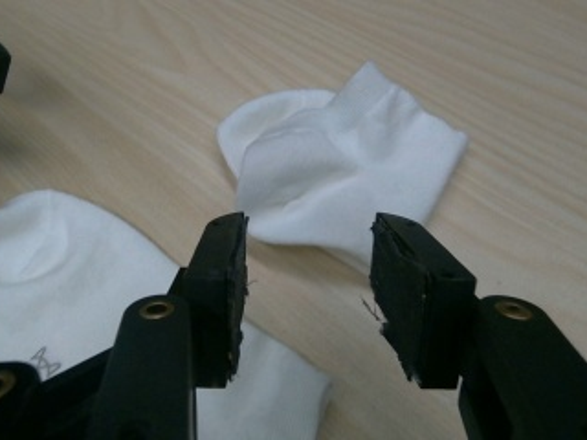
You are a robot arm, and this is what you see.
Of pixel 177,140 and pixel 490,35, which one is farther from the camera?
pixel 490,35
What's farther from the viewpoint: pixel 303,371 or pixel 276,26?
pixel 276,26
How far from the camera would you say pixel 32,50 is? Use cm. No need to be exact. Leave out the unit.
22
